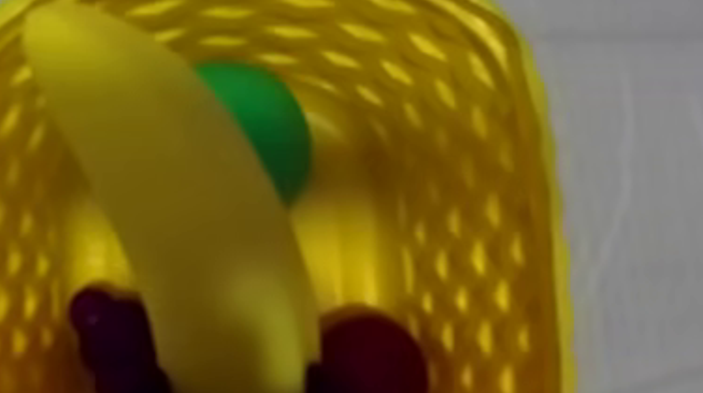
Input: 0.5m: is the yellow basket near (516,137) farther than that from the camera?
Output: no
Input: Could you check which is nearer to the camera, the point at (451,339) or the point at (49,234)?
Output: the point at (49,234)
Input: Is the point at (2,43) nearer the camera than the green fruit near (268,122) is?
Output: yes
